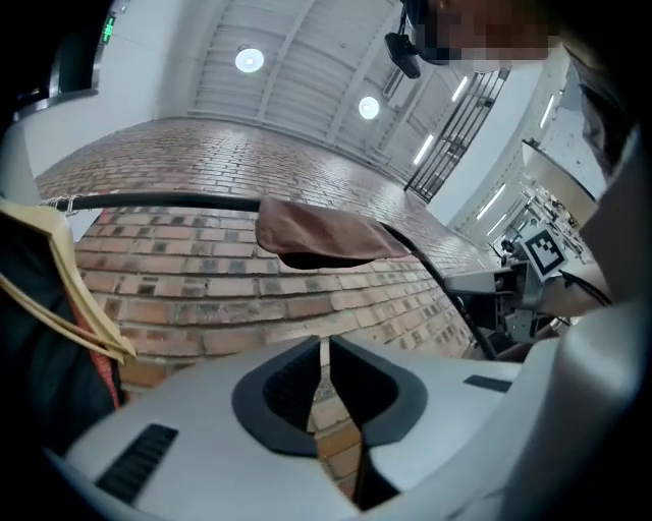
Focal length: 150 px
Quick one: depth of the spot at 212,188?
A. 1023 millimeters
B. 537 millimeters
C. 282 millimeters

B

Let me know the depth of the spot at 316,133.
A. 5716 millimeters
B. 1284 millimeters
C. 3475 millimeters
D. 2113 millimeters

C

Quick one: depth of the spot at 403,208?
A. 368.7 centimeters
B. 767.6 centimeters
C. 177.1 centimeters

C

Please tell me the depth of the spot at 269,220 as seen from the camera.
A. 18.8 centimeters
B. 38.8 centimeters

A

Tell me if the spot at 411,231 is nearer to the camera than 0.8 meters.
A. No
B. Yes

A

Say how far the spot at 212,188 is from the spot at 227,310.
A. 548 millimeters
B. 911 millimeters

A

